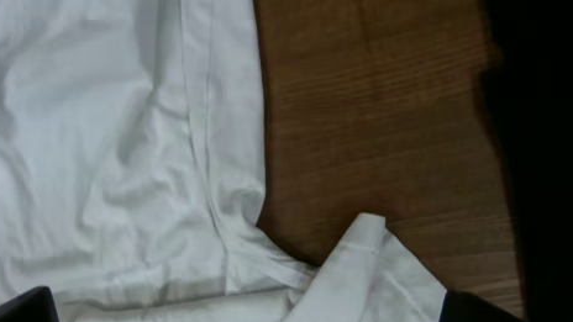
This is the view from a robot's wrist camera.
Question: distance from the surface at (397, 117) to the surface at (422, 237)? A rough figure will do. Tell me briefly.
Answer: About 8 cm apart.

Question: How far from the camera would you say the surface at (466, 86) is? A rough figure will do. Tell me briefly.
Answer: Approximately 25 cm.

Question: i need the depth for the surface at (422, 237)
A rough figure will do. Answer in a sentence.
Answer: The depth is 26 cm.

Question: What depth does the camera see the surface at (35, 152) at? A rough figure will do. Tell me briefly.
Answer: Around 29 cm.

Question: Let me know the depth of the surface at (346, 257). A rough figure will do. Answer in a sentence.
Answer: It's about 25 cm away.

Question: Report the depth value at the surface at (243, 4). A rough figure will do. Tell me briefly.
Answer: Depth: 26 cm.

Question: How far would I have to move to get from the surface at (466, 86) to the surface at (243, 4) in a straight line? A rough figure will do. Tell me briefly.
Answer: About 15 cm.

